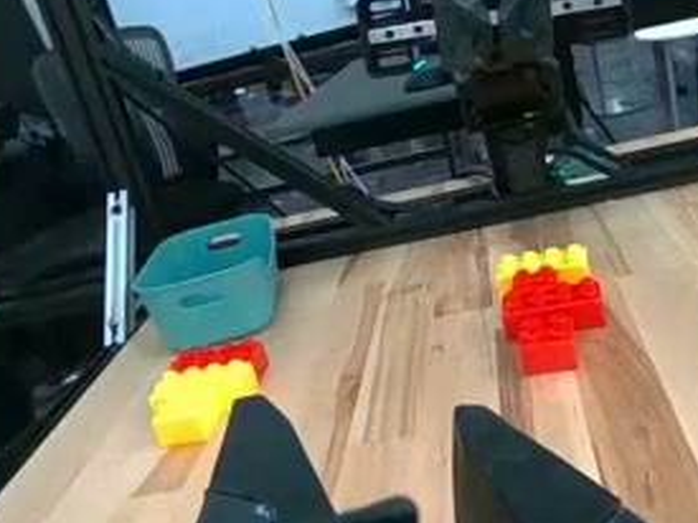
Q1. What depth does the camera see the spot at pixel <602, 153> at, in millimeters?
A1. 795 millimeters

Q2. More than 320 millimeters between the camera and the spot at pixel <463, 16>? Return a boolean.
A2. true

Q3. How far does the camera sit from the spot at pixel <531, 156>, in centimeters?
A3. 74 centimeters

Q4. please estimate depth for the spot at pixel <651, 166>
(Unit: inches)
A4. 29 inches

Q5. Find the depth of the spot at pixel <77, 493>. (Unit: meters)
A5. 0.49 meters

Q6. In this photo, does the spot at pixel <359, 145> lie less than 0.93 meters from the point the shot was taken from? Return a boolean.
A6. false

